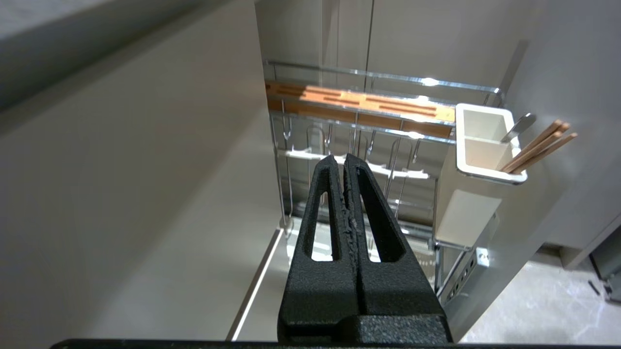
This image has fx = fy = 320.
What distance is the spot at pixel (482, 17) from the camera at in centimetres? 57.2 cm
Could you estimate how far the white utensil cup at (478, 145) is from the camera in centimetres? 45.6 cm
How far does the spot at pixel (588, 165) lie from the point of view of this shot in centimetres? 31.5 cm
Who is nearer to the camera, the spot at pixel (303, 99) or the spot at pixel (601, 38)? the spot at pixel (601, 38)
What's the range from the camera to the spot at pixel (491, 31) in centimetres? 58.2 cm
